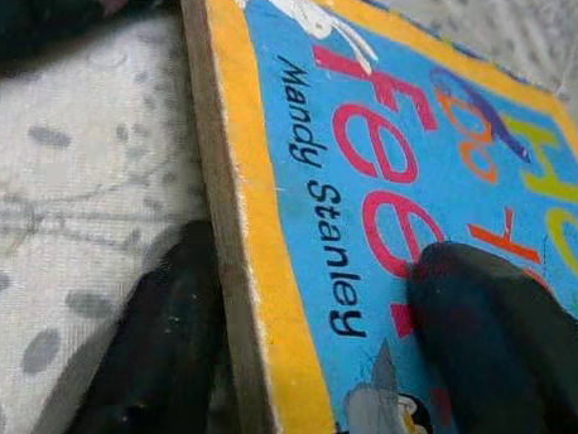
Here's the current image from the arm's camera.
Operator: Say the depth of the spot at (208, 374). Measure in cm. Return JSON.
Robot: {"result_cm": 7.9}
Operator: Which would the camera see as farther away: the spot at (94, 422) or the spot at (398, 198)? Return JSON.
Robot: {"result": "spot at (398, 198)"}
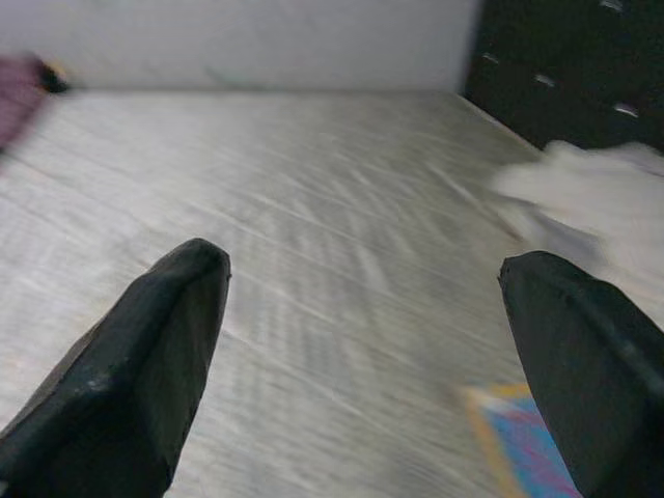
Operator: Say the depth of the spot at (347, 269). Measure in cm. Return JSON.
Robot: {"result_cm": 66.7}
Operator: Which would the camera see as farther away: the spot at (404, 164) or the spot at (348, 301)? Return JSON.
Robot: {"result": "spot at (404, 164)"}
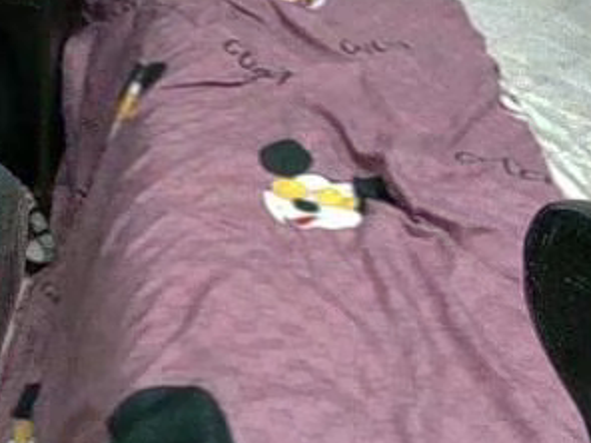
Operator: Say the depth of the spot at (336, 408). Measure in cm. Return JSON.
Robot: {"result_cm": 55.2}
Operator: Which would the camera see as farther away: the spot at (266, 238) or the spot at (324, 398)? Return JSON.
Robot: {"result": "spot at (266, 238)"}
